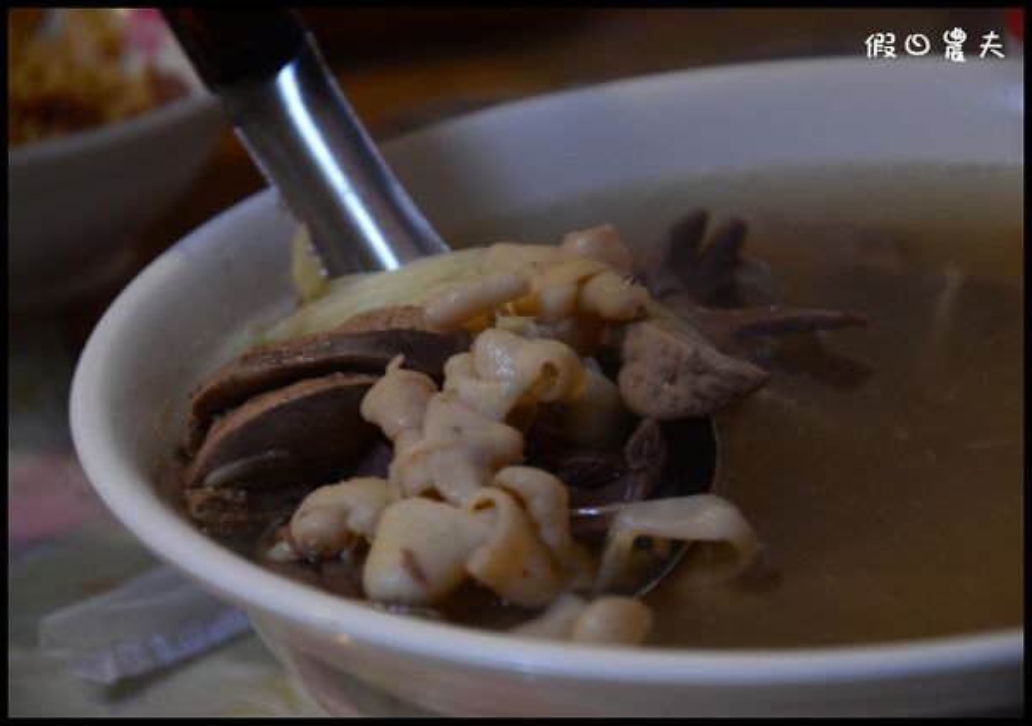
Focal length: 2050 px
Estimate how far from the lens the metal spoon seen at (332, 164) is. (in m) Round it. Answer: Roughly 0.37 m.
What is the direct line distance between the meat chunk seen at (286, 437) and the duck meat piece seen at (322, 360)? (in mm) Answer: ~12 mm
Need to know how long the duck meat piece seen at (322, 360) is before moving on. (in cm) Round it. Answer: 4 cm.
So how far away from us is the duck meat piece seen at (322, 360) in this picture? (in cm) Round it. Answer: Its depth is about 30 cm.
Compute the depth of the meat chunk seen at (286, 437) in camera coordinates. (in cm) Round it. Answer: 30 cm from the camera.
